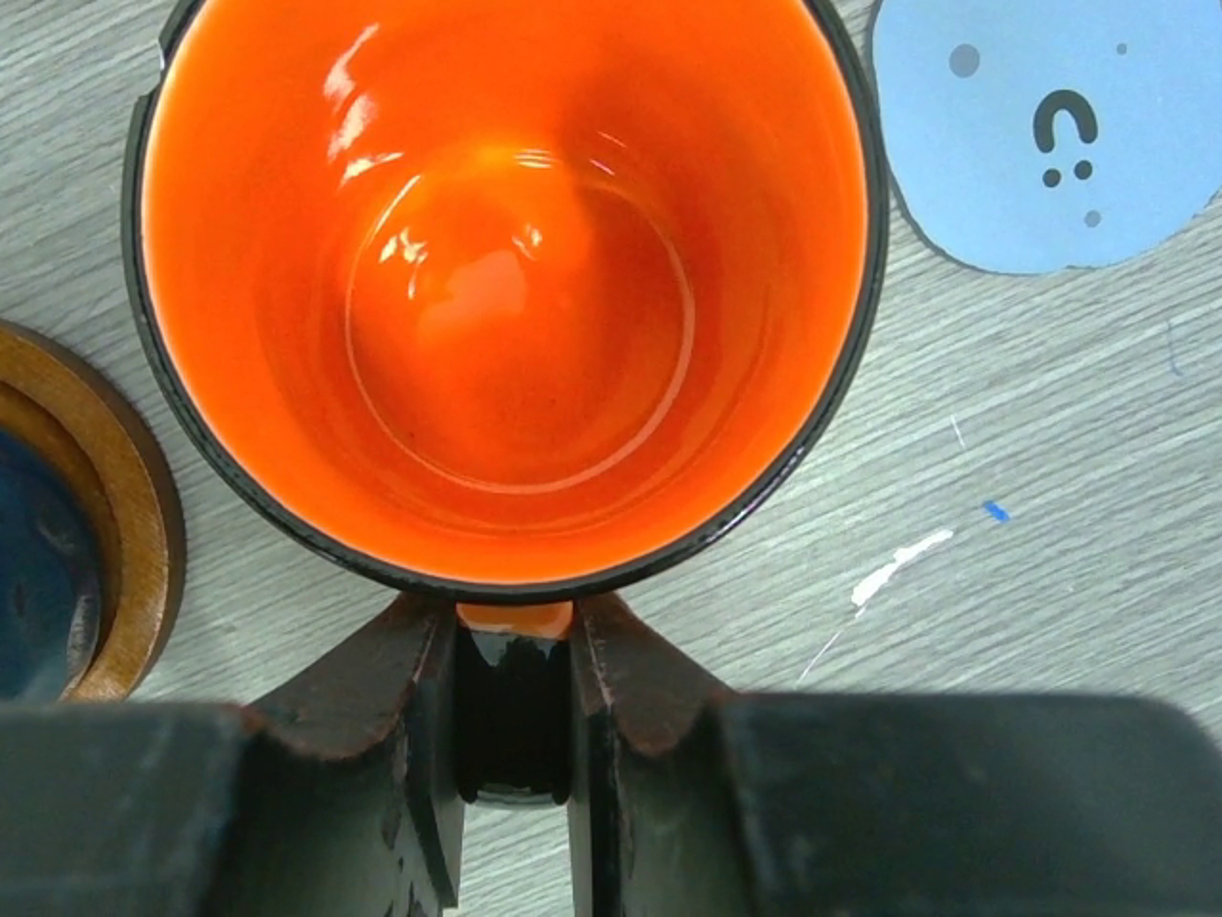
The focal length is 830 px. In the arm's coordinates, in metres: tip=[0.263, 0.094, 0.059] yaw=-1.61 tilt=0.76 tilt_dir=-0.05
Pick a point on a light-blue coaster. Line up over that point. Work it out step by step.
Light-blue coaster: at (1062, 104)
Going straight down, the gripper lands at: (515, 568)
Error right in the image ~ 0.124 m
Error up in the image ~ 0.096 m
Image right, in the arm's axes = (cos(yaw), sin(yaw)) = (cos(-1.61), sin(-1.61)) = (-0.039, -0.999)
Image up, in the arm's axes = (-sin(yaw), cos(yaw)) = (0.999, -0.039)
Move = error right * image right + error up * image up = 0.124 * (-0.039, -0.999) + 0.096 * (0.999, -0.039) = (0.091, -0.128) m
Target = tip + move = (0.263, 0.094) + (0.091, -0.128) = (0.354, -0.034) m
Length of the move = sqrt(0.091**2 + (-0.128)**2) = 0.157 m
Already lined up (within 0.02 m)? 0.157 >= 0.02, so no
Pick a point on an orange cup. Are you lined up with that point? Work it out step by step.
Orange cup: at (505, 214)
Going straight down, the gripper lands at: (515, 568)
Error right in the image ~ -0.001 m
Error up in the image ~ 0.061 m
Image right, in the arm's axes = (cos(yaw), sin(yaw)) = (cos(-1.61), sin(-1.61)) = (-0.039, -0.999)
Image up, in the arm's axes = (-sin(yaw), cos(yaw)) = (0.999, -0.039)
Move = error right * image right + error up * image up = -0.001 * (-0.039, -0.999) + 0.061 * (0.999, -0.039) = (0.061, -0.001) m
Target = tip + move = (0.263, 0.094) + (0.061, -0.001) = (0.324, 0.093) m
Length of the move = sqrt(0.061**2 + (-0.001)**2) = 0.061 m
Lined up (within 0.02 m)? 0.061 >= 0.02, so no
